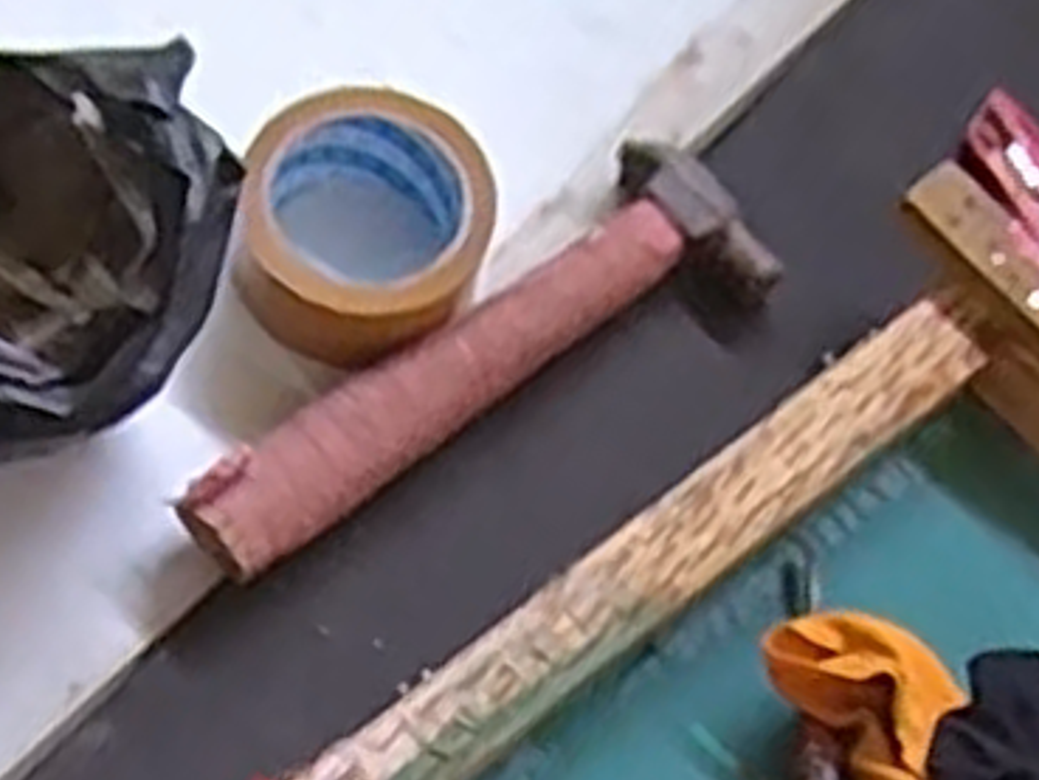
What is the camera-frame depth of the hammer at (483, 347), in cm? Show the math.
Edges: (177, 507), (736, 201)
Real size across the view ~ 24.9 cm
Size in the image = sqrt((736 - 177)**2 + (507 - 201)**2) = 637 px
Focal length ~ 1730 px
Distance from the camera = focal length * real size / size in the image = 1730 * 24.9 / 637 = 67.6 cm
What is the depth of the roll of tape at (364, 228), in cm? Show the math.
Edges: (358, 84), (358, 369)
Real size across the view ~ 11.3 cm
Size in the image = 369 - 84 = 285 px
Distance from the camera = focal length * real size / size in the image = 1730 * 11.3 / 285 = 68.6 cm
